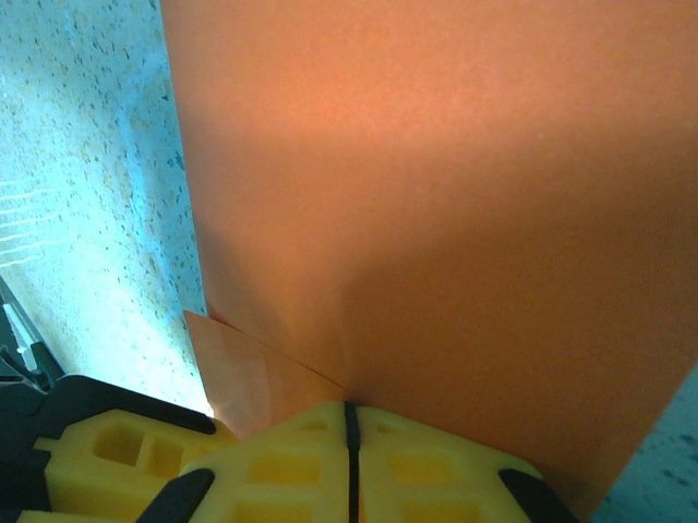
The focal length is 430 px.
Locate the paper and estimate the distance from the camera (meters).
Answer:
(436, 196), 0.061 meters

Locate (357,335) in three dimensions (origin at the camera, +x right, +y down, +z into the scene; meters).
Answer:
(0.001, 0.013, 0.082)

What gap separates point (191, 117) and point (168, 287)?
6.8 centimetres

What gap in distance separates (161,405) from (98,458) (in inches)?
0.82

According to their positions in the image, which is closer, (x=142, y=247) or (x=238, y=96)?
(x=238, y=96)

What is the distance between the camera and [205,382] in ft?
0.493

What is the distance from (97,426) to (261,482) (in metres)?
0.052

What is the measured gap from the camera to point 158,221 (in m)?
0.136

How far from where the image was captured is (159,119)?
0.114 meters

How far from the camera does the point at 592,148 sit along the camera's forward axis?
0.046 metres

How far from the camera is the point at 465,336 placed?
65mm

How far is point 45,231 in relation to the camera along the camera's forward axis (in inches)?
10.40

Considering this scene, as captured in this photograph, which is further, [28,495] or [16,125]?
[16,125]

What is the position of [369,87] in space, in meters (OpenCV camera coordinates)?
(0.003, -0.026, 0.062)

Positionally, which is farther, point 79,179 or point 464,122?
point 79,179

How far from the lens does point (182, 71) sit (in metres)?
0.097

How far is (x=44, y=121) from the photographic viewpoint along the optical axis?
192 millimetres

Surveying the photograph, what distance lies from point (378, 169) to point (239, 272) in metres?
0.053
